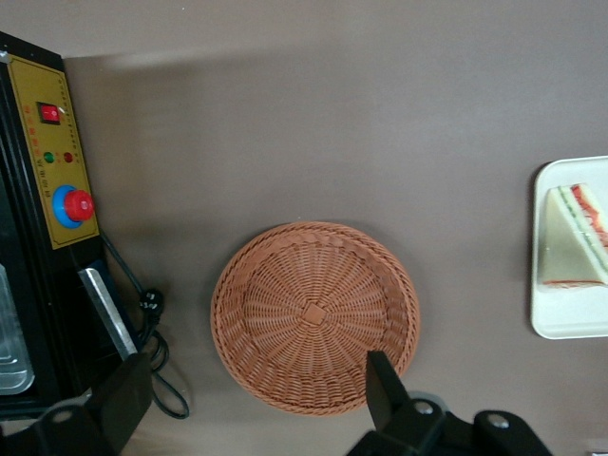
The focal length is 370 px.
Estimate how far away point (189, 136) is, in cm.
53.1
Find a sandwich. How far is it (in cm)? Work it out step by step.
Location: (573, 258)
Endpoints: (573, 185), (573, 286)
Span in pixels = 286 - 185 = 101 px
Actual span ~ 14.7 cm
Depth = focal length * actual span / span in pixels = 370 * 14.7 / 101 = 53.9 cm
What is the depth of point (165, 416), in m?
0.626
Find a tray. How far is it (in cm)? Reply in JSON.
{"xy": [564, 313], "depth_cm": 54.6}
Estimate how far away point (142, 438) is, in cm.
63.8
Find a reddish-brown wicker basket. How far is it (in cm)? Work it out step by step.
Location: (313, 294)
Endpoints: (235, 378), (393, 255)
Span in pixels = sqrt((393 - 235)**2 + (378 - 255)**2) = 200 px
Actual span ~ 29.3 cm
Depth = focal length * actual span / span in pixels = 370 * 29.3 / 200 = 54.2 cm
